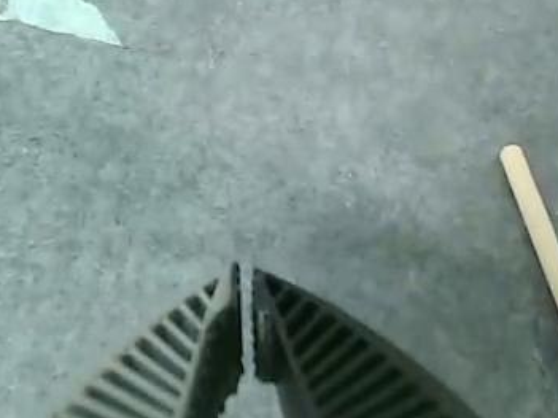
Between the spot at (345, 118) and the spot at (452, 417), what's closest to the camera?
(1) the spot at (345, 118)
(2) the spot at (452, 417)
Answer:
(2)
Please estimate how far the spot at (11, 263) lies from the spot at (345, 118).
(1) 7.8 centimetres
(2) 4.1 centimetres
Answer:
(1)
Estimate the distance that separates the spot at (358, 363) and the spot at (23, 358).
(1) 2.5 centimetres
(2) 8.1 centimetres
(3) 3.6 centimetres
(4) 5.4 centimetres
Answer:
(2)
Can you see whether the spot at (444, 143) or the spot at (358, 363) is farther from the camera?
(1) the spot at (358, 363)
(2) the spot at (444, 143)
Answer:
(2)
